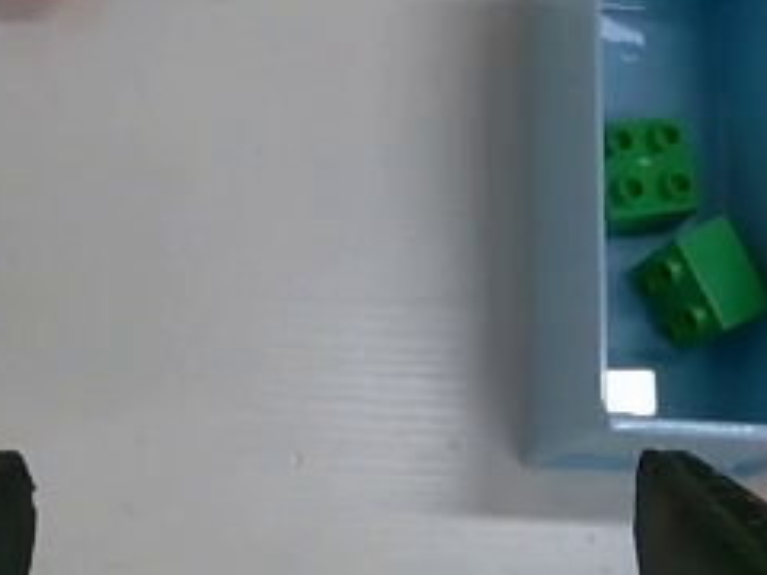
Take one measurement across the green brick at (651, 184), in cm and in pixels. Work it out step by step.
Actual size ≈ 3.6 cm
Edge pixels: (647, 119), (654, 227)
Size in the image = sqrt((654 - 647)^2 + (227 - 119)^2) = 108 px
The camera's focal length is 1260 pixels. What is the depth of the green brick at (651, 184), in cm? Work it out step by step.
Distance = focal length * actual size / size in the image = 1260 * 3.6 / 108 = 42.0 cm
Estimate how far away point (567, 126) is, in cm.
37.3
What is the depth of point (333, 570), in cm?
36.8
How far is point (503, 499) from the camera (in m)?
0.382
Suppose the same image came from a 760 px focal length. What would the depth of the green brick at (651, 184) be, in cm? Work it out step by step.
Distance = focal length * actual size / size in the image = 760 * 3.6 / 108 = 25.3 cm
